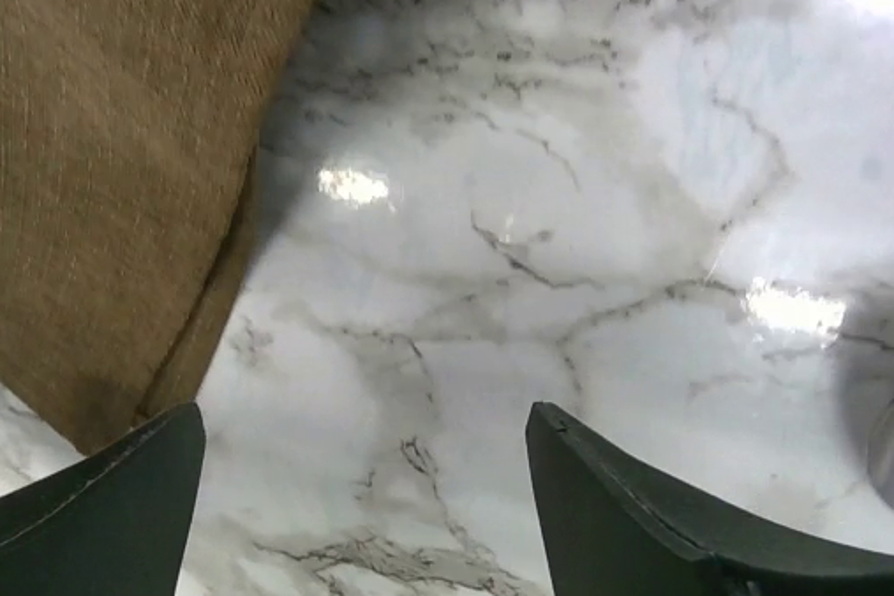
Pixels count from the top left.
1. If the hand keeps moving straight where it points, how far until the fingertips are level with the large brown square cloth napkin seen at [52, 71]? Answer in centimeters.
Roughly 7.0cm
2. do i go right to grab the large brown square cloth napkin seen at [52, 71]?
No
